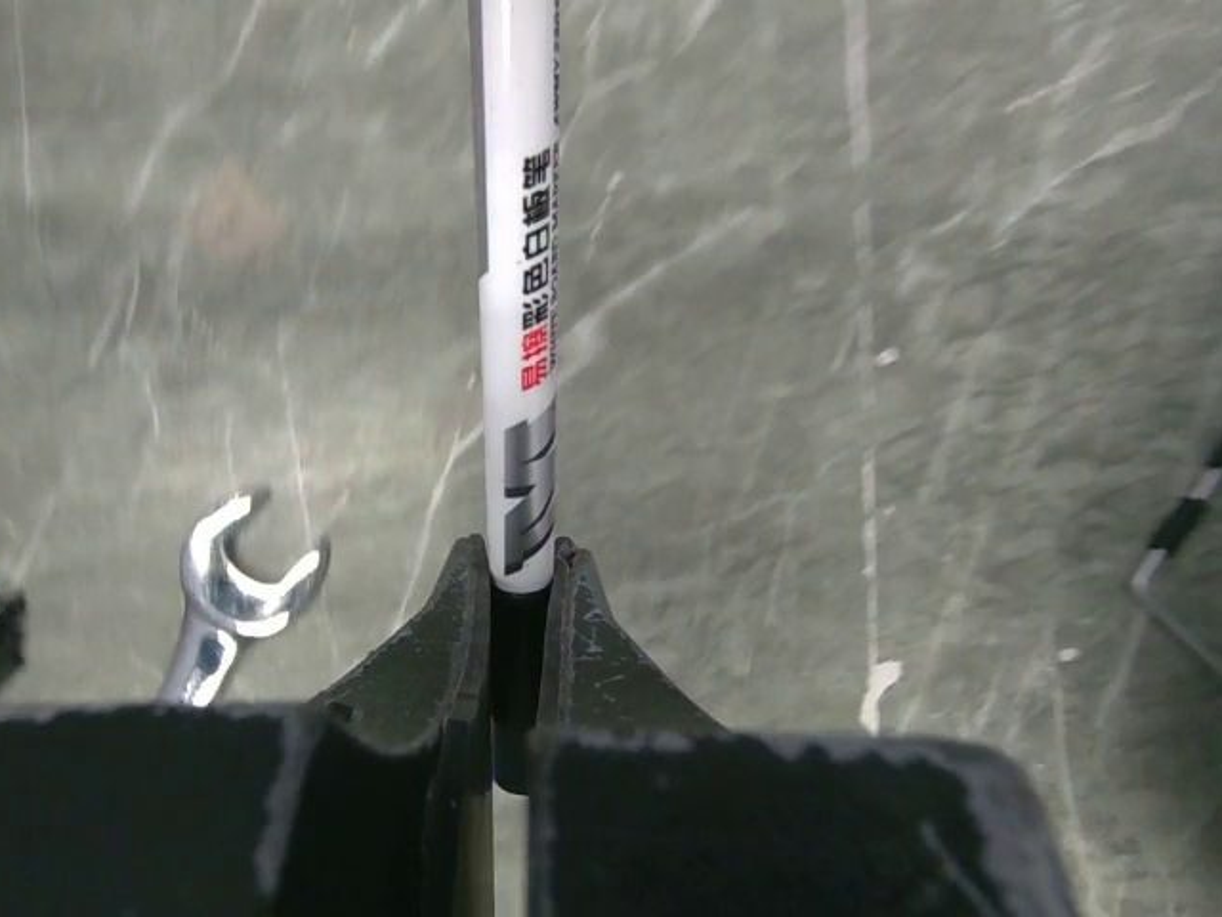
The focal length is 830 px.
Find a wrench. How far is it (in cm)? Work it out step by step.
Location: (239, 612)
Edges: (181, 559), (261, 638)
Apparent span = √((261 − 181)² + (638 − 559)²) = 112 px
Real span ≈ 3.9 cm
Depth = focal length × real span / apparent span = 830 × 3.9 / 112 = 28.9 cm
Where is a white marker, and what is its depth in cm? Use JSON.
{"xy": [499, 128], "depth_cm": 9.1}
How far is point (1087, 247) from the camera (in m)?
0.340
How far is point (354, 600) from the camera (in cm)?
30.0
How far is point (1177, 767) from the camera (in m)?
0.337
